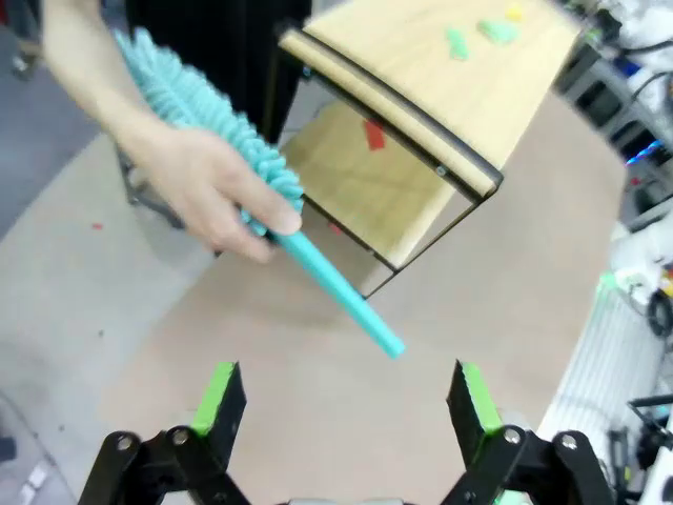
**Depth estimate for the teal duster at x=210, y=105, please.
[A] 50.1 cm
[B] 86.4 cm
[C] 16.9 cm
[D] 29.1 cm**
D

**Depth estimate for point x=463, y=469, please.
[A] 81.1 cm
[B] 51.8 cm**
B

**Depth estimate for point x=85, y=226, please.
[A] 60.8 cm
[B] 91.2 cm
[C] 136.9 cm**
C

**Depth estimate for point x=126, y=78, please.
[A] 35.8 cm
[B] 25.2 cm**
B

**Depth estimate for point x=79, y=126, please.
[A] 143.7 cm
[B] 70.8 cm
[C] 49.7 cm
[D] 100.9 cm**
A

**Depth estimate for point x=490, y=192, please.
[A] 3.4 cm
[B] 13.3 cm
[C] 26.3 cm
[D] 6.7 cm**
C

